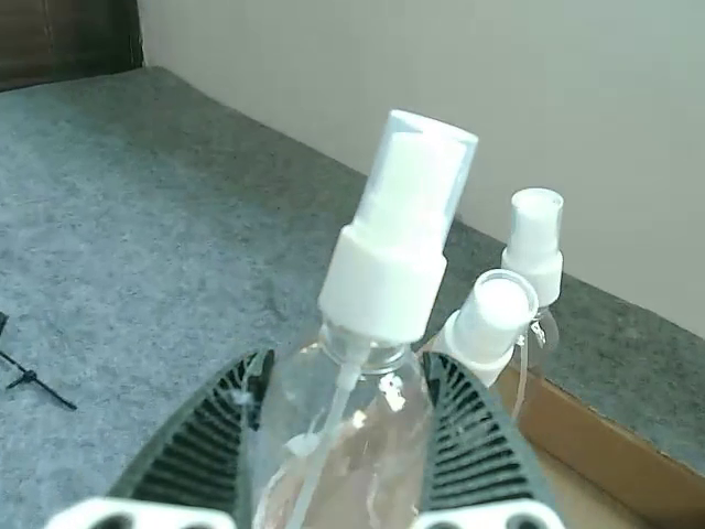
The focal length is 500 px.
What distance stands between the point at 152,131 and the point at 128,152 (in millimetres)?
48

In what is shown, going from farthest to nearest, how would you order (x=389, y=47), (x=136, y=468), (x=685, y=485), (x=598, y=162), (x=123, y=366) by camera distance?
1. (x=389, y=47)
2. (x=598, y=162)
3. (x=123, y=366)
4. (x=685, y=485)
5. (x=136, y=468)

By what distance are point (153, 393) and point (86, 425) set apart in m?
0.033

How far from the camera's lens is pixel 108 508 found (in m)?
0.069

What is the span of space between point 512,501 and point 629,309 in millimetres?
343

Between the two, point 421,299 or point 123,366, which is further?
point 123,366

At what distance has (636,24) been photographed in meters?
0.303

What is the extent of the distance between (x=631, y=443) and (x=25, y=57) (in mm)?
640

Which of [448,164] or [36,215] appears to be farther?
[36,215]

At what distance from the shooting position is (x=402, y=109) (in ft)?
1.409

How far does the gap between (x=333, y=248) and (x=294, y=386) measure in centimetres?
27.9

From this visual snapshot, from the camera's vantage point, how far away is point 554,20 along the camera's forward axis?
12.96 inches

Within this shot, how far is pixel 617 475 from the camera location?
0.797 ft

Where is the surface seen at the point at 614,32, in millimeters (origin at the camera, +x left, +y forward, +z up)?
(-156, 312, 146)

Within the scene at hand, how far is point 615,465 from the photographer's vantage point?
0.242m

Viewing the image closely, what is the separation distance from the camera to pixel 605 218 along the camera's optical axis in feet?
1.194

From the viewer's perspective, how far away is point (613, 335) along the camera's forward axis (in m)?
0.348

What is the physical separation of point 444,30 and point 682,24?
0.519 ft

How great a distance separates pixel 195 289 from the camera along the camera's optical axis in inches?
12.99

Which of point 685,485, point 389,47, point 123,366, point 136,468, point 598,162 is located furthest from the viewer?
point 389,47

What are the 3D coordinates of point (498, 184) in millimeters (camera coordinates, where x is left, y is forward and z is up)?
(-108, 404, 66)

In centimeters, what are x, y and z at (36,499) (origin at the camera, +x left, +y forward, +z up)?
(14.3, 21.4, -10.2)

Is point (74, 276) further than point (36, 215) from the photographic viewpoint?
No
